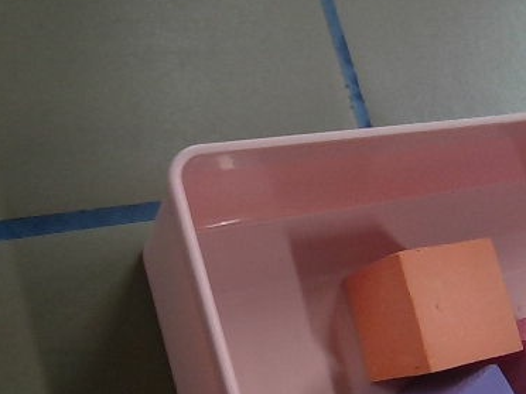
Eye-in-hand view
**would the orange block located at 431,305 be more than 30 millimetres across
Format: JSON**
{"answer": true}

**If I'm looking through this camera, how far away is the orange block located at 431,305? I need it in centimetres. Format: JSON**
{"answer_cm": 33.6}

